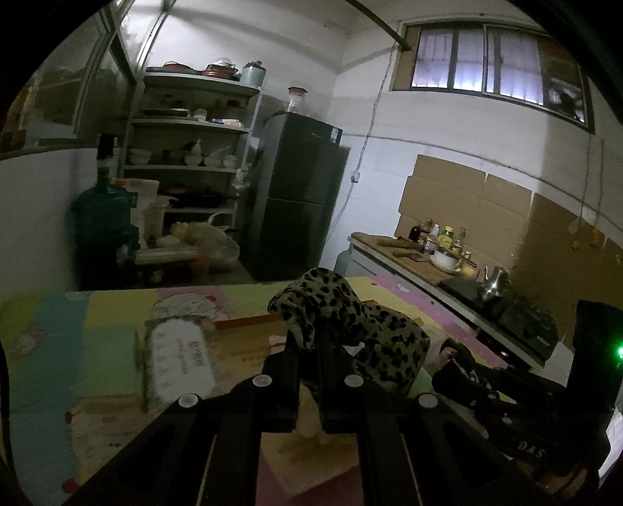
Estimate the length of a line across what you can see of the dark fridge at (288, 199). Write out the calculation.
Physical size: about 79.1 cm
Edge pixels: (251, 190), (333, 210)
Size in pixels = sqrt((333 - 251)^2 + (210 - 190)^2) = 84 px
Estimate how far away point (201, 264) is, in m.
0.91
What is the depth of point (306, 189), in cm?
195.9
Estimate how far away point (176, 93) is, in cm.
135.3
